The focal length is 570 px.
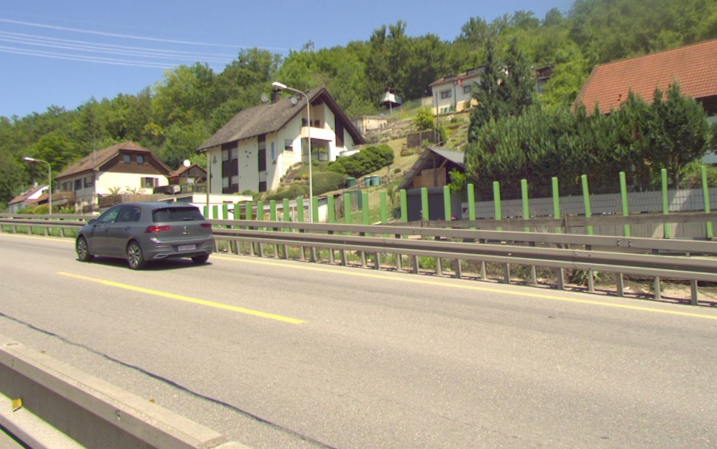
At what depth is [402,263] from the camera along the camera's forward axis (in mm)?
11907

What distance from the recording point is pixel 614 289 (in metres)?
9.32

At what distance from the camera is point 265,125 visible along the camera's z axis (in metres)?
56.1

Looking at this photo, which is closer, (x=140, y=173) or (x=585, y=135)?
(x=585, y=135)

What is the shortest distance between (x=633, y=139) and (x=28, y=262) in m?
17.3

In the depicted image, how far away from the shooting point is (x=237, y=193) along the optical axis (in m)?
57.8

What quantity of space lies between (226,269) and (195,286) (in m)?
2.20

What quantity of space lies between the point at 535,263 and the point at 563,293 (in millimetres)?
668

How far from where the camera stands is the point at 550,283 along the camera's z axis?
1012cm

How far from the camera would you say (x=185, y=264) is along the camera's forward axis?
1121 cm

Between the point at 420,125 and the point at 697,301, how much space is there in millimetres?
60535

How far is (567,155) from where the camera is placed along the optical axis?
18.2m

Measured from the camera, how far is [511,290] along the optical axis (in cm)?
951

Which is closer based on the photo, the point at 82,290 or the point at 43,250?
the point at 82,290

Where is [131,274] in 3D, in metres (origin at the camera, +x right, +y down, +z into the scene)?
(-4.70, 1.00, 11.96)

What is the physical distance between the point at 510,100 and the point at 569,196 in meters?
7.64

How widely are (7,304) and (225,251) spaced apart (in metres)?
3.89

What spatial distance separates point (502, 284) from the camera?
10222 mm

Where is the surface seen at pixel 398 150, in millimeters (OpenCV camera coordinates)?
(4591, -8214, 64578)

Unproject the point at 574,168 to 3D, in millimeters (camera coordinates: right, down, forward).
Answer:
(6978, -1769, 18107)

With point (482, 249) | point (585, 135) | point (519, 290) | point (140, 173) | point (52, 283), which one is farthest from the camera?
point (140, 173)

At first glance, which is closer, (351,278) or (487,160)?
(351,278)

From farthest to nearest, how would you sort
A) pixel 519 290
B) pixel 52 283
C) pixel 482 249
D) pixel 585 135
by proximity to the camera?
pixel 585 135 → pixel 52 283 → pixel 482 249 → pixel 519 290
